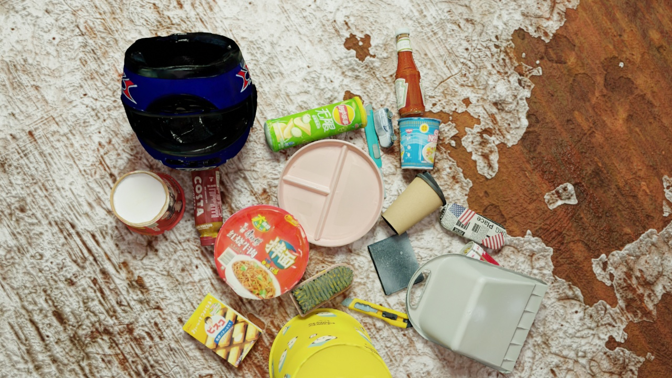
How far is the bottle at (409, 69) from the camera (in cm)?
110.4
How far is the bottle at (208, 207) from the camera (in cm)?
100.4
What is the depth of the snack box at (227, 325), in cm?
99.4
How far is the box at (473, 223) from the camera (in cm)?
110.0
